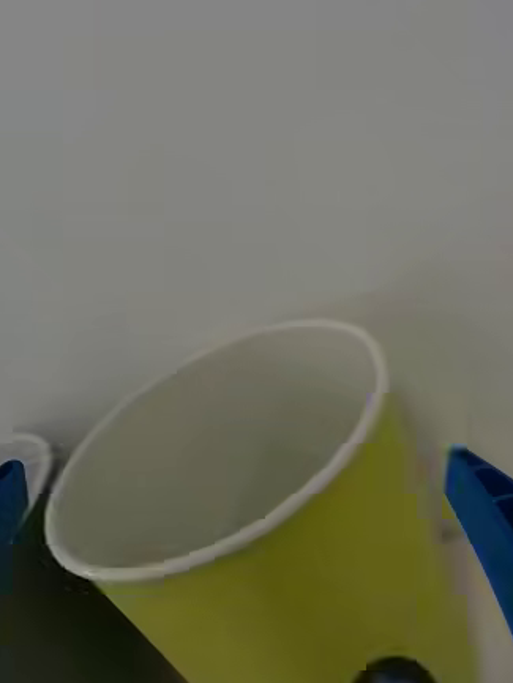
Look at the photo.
Of the point at (183,123) and the light green bin at (318,606), the one nearer the lens is the light green bin at (318,606).
From where the picture was taken, the point at (433,70) is about 34.5 cm away.
The 3D distance between the point at (243,324) and the light green bin at (318,606) comes to 19.4 cm.
The actual distance between the point at (433,70) and the point at (183,123) is close to 15.2 cm.
The point at (412,492) sits 32.8 cm from the camera.
